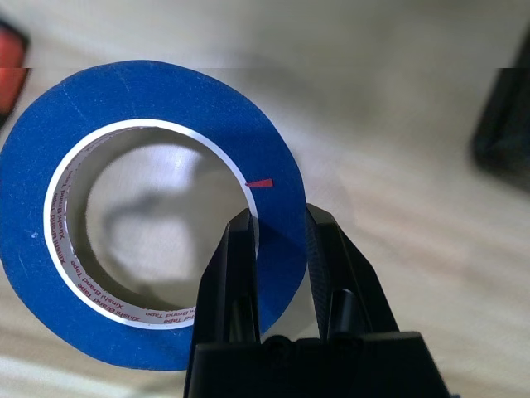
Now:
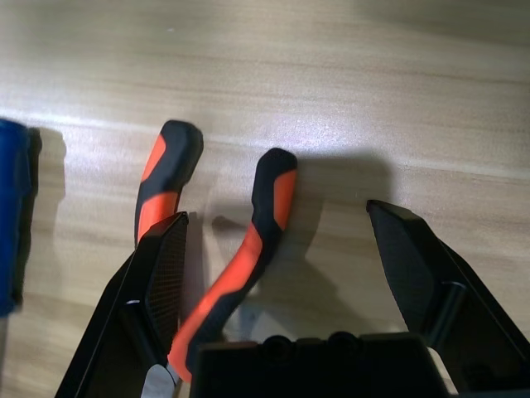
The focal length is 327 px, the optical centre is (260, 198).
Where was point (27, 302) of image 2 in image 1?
out of view
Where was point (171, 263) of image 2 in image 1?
on the gripper
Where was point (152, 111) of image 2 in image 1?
out of view
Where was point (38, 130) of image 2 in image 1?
out of view
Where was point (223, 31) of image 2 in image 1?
out of view
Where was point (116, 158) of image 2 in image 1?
out of view
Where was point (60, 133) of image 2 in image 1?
out of view
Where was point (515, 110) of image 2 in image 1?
[236, 36]
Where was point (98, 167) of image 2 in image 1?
out of view
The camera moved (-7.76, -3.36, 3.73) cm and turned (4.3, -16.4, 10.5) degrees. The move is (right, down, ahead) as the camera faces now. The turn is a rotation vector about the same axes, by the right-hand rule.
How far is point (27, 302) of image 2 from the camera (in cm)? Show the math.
Same point in image 1: out of view, so can't triangulate
Depth by eye ≈ 15.3 cm
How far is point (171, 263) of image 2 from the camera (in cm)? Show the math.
Same point in image 1: it moves with the camera, so can't triangulate
Depth by eye ≈ 10.4 cm
